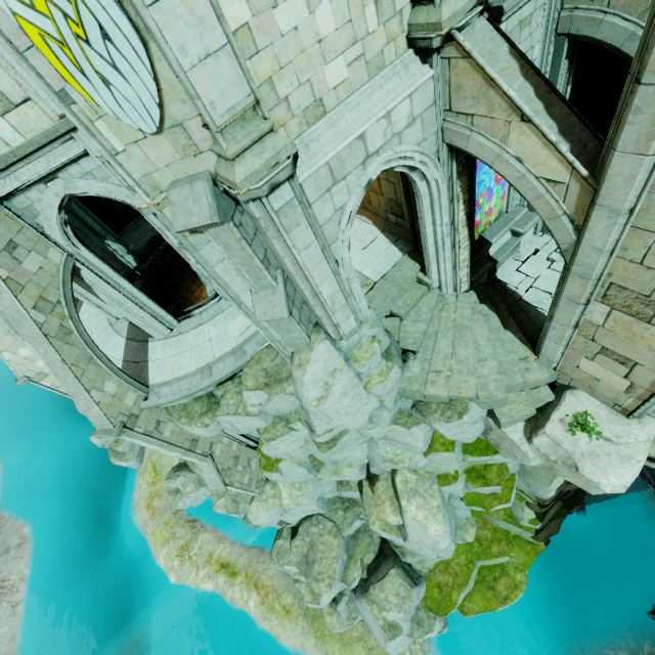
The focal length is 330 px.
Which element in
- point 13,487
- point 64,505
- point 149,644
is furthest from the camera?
point 13,487

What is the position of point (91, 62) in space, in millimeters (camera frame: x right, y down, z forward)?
(-2764, -3100, 3838)

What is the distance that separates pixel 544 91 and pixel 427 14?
7.44ft

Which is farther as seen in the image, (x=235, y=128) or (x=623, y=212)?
(x=623, y=212)

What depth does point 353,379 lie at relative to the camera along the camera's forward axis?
838 centimetres

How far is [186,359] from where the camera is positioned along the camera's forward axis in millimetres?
12266

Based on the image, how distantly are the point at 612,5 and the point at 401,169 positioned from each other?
5.36m

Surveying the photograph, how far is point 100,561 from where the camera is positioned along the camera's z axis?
93.6 ft

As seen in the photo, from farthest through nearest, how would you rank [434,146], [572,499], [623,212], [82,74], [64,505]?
[64,505] > [572,499] > [434,146] > [623,212] > [82,74]

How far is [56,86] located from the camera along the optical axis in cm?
410

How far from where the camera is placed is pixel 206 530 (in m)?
23.6

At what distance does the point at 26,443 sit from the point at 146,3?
49.0 metres

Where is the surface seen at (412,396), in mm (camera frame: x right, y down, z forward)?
(2589, 2093, 9922)

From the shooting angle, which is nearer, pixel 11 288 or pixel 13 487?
pixel 11 288

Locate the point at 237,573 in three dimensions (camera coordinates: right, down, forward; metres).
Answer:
(-5.81, 15.96, 21.23)

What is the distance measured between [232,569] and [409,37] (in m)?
27.3

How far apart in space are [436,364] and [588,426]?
406 centimetres

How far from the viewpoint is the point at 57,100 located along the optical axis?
13.6 feet

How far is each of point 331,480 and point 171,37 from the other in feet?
54.9

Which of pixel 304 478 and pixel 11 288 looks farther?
pixel 304 478

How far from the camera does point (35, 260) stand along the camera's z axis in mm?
9102

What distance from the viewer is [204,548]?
2283 cm

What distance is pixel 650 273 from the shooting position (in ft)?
18.2
